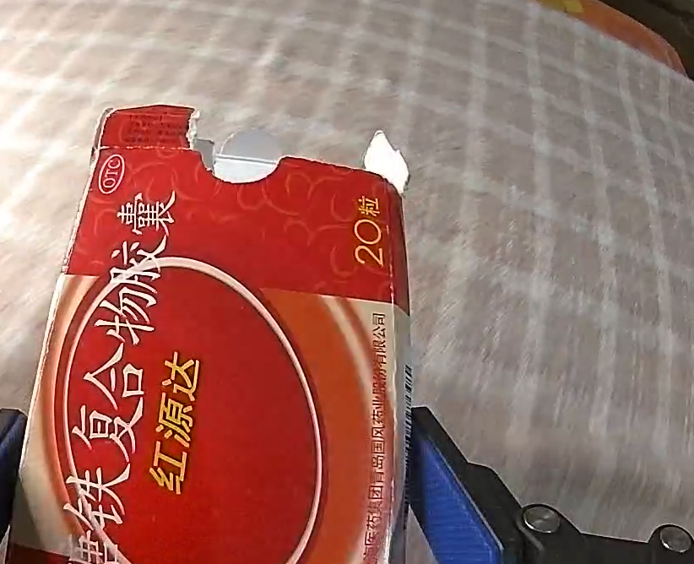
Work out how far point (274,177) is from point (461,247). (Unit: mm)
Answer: 128 mm
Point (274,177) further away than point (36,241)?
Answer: no
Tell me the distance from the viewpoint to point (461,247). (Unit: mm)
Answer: 222 mm
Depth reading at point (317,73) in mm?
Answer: 266 mm
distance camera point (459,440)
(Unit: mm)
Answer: 180 mm
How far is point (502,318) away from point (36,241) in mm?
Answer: 198 mm
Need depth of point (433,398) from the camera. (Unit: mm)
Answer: 187 mm
